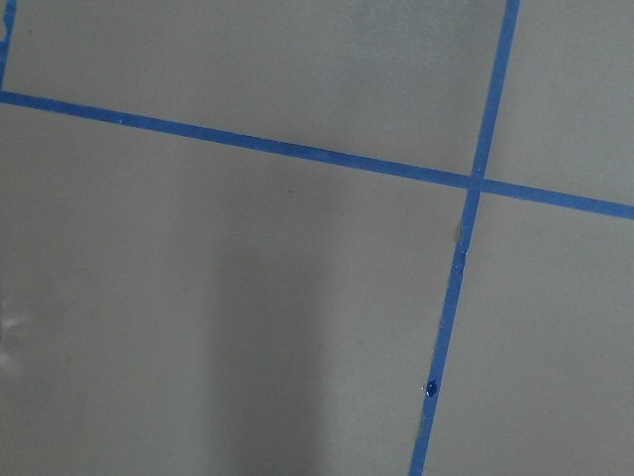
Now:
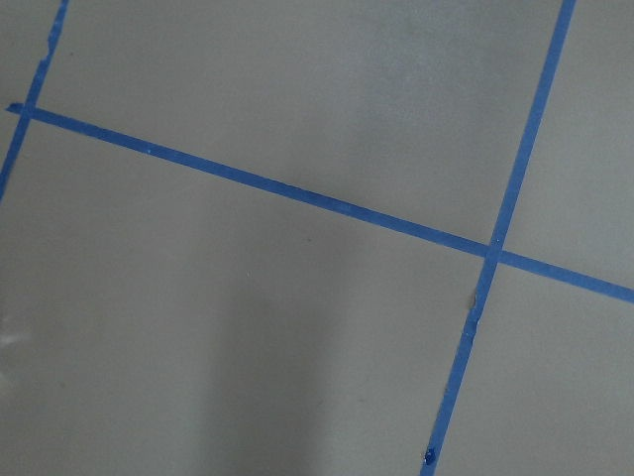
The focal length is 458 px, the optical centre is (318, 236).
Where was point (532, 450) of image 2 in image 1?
[531, 371]
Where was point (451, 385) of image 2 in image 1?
[445, 317]
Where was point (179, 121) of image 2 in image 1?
[147, 87]
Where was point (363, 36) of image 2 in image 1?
out of view
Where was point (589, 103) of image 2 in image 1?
[560, 19]
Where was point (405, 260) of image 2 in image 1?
[388, 200]
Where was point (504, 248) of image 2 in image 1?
[486, 177]
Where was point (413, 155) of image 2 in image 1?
[386, 93]
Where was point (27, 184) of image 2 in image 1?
[5, 169]
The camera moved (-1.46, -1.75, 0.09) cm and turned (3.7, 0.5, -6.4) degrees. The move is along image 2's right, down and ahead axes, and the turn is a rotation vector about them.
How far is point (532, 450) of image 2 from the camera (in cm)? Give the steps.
In image 1: (531, 371)
Lens distortion: small
Corrected for the turn = (531, 371) rotated by (-3.7, -0.5, 6.4) degrees = (513, 427)
Shift in y = 427 − 450 = -23 px
Pixels from centre = 427 − 236 = 191 px
Depth = (focal length × move down − pixels from centre × move ahead) ÷ shift = (458 × (-1.75) − 191 × 0.09) ÷ (-23) = (-801.5 − 17.19) ÷ (-23) = -818.69 ÷ (-23) = 35.6 cm
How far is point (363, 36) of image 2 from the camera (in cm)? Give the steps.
In image 1: out of view, so can't triangulate
Estimated depth ≈ 37.4 cm
